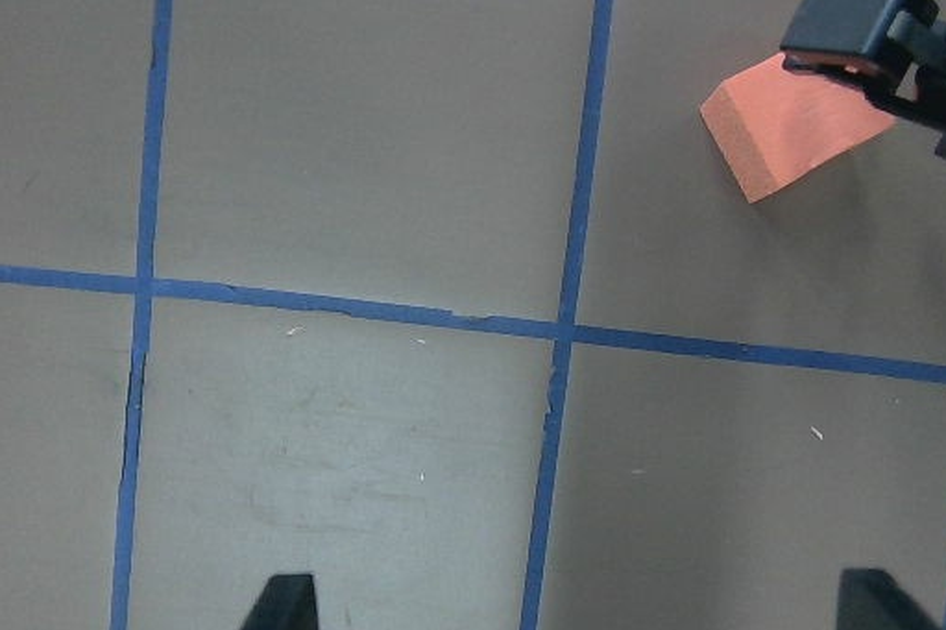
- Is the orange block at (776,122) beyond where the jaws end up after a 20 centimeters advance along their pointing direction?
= Yes
